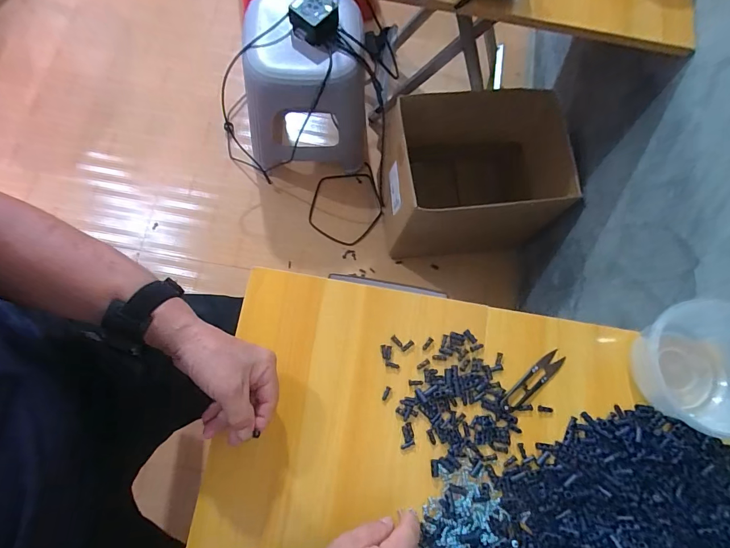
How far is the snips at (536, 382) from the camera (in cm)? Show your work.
Opposite edges: (564, 356), (510, 410)
Real size: about 8.8 cm
Size in pixels = sqrt((564 - 510)^2 + (410 - 356)^2) = 76 px
Focal length: about 370 px
Distance = focal length * real size / size in pixels = 370 * 8.8 / 76 = 42.8 cm
